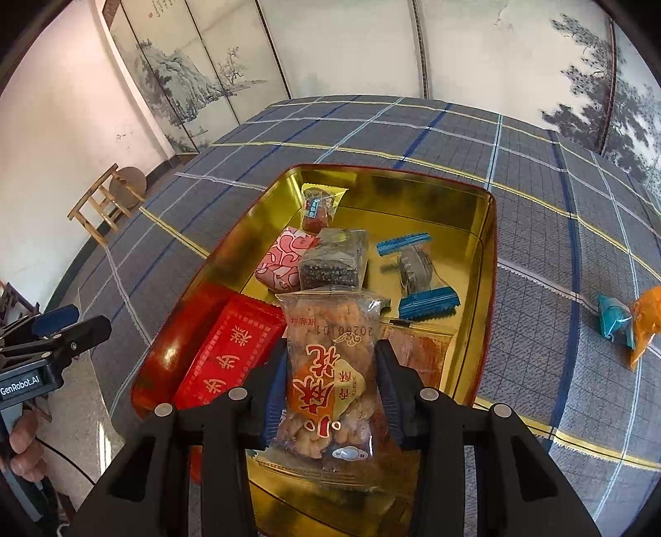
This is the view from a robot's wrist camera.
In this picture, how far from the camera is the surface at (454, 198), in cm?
Approx. 16.8 cm
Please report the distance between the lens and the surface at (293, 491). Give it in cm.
Approx. 11.3 cm
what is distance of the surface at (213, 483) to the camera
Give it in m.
Approx. 0.040 m
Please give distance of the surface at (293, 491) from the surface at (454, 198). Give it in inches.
Approx. 9.0 in
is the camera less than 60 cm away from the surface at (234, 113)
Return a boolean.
False
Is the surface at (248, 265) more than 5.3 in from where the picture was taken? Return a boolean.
True
